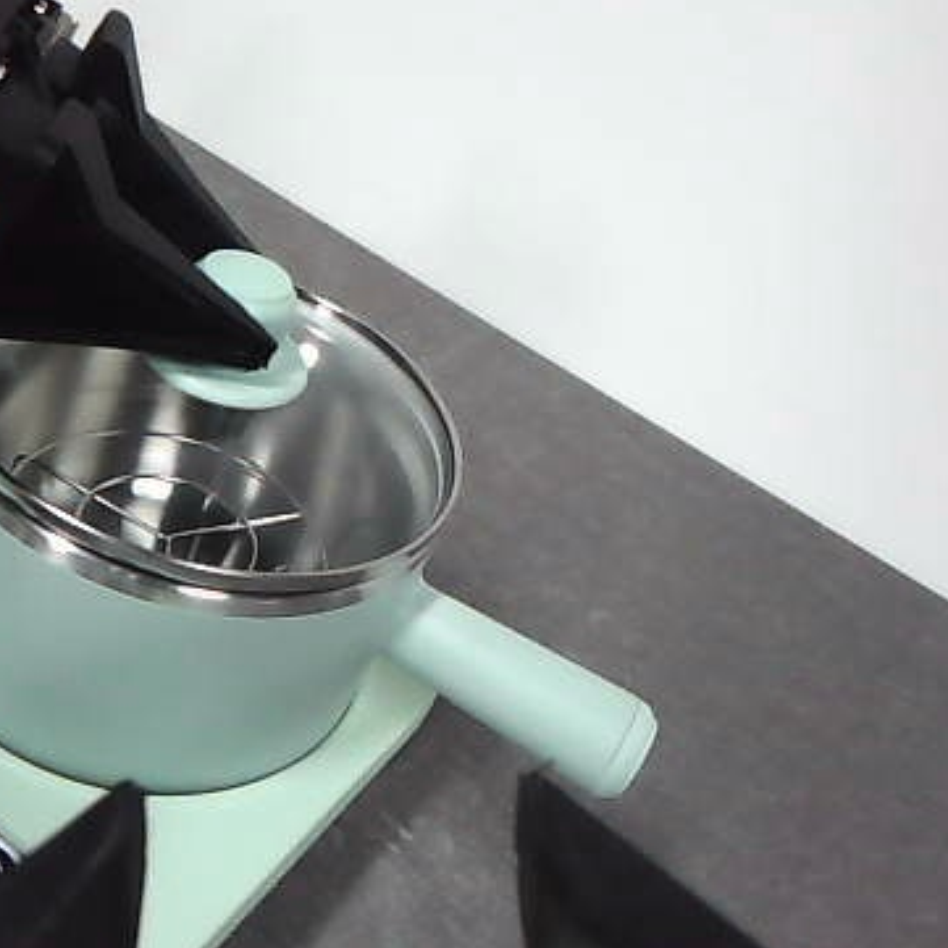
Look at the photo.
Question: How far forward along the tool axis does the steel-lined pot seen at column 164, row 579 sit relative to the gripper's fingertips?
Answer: 0.17 m

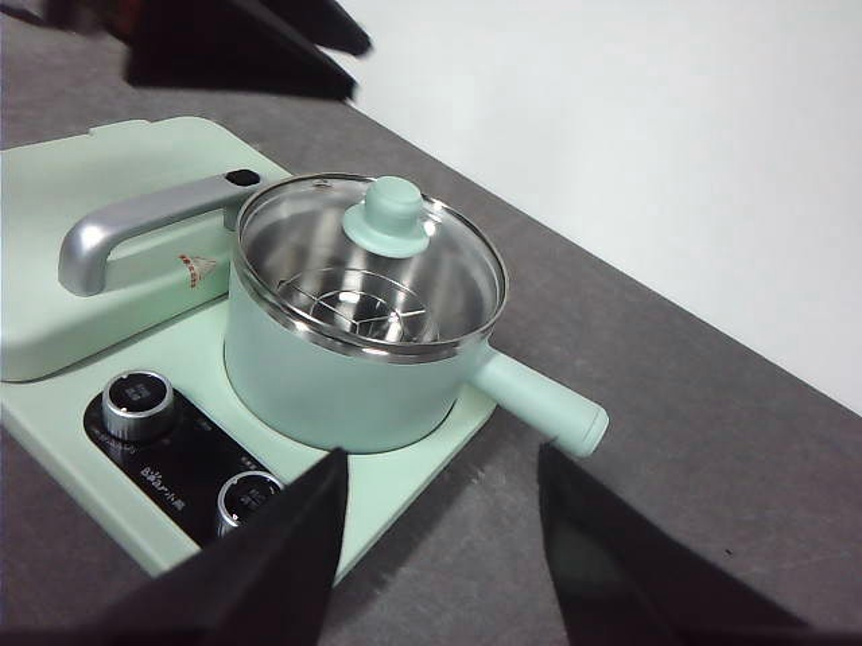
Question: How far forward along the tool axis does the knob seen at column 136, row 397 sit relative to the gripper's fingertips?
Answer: 0.17 m

